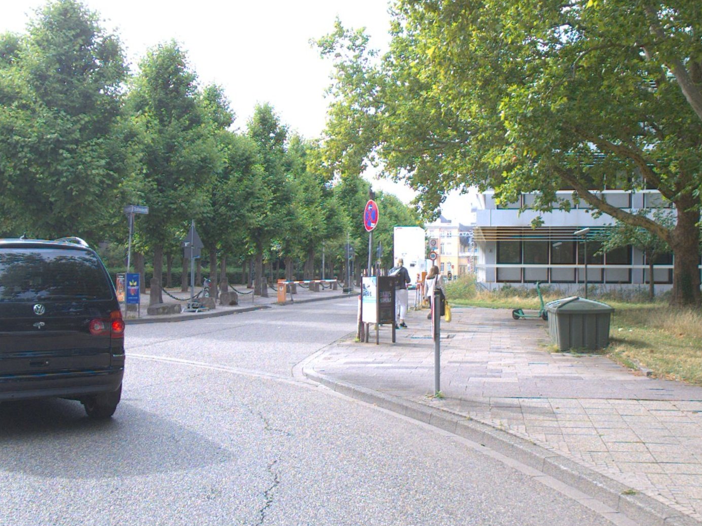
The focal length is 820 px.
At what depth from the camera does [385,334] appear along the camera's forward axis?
60.0 feet

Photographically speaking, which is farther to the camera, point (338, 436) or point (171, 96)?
point (171, 96)

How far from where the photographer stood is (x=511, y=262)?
43.8m

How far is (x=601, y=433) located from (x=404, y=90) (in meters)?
19.2

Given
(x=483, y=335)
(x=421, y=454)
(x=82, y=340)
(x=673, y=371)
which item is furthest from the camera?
(x=483, y=335)

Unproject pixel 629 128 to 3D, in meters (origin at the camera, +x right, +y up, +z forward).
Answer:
(9.66, 4.45, 28.44)

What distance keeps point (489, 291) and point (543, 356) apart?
2995 cm

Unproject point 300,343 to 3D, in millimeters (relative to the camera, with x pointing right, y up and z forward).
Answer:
(-1042, -1590, 17082)

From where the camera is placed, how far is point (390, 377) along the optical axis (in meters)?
10.3

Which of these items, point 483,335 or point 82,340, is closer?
point 82,340

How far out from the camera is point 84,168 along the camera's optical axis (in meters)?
23.6

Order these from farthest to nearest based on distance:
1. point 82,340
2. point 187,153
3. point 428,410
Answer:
point 187,153 > point 428,410 > point 82,340

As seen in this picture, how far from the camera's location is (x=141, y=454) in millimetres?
6781

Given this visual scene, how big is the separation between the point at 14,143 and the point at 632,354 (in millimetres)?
18006

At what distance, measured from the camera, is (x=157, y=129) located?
30728 mm

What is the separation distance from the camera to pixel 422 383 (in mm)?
9838

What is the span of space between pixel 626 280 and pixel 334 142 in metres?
23.0

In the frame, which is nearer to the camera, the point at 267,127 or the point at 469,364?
the point at 469,364

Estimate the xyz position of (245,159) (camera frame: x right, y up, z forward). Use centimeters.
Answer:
(-502, 468, 3902)

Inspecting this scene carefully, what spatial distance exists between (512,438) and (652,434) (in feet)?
3.80

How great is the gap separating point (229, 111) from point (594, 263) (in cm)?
2231

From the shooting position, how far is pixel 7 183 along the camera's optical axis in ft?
77.5

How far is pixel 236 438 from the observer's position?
730 cm
